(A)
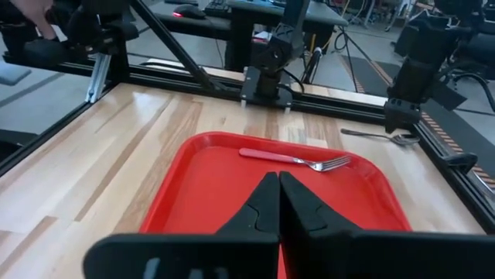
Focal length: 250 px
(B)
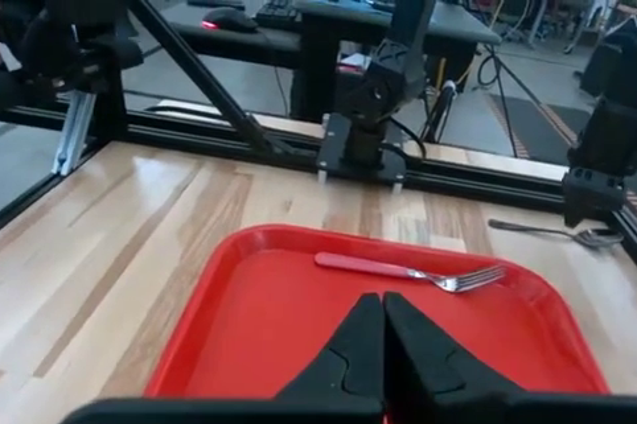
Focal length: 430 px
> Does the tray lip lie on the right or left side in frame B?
left
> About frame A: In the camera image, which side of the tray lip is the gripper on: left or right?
right
